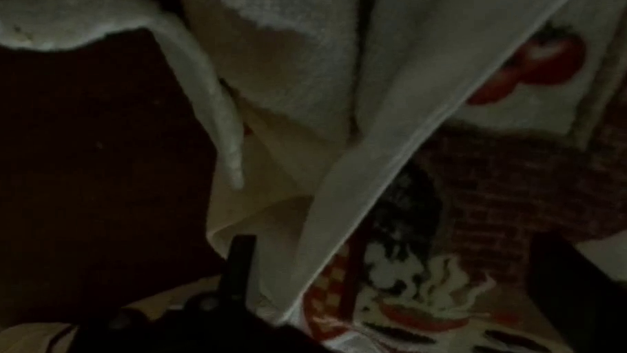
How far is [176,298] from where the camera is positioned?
1.003 ft

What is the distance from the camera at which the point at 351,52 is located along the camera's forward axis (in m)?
0.151

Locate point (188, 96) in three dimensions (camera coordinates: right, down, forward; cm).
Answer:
(-4.7, -3.0, 19.1)

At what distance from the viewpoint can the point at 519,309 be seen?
0.203m

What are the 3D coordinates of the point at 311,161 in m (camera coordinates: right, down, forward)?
(-0.001, -0.006, 0.192)

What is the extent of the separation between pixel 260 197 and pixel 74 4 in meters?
0.102

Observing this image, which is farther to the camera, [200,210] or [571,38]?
[200,210]

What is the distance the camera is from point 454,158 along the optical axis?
181mm

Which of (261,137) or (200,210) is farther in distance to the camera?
(200,210)

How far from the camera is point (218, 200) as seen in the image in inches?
8.76

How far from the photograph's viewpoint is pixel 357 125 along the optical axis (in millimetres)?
174

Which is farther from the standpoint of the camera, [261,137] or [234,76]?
[261,137]

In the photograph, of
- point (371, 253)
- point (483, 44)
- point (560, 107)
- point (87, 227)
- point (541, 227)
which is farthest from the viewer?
point (87, 227)

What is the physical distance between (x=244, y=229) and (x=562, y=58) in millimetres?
138

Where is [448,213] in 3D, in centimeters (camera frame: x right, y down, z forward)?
(5.1, 1.4, 19.1)

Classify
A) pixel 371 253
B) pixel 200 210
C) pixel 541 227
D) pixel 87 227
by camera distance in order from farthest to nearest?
1. pixel 87 227
2. pixel 200 210
3. pixel 371 253
4. pixel 541 227

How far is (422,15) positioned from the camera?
13.9 centimetres

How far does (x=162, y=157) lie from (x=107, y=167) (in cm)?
3.3

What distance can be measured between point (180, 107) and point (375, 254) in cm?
10.1

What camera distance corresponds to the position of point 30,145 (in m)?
0.240

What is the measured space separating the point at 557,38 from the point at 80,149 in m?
0.202

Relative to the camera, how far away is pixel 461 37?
0.131 metres

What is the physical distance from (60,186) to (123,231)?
4.0 centimetres
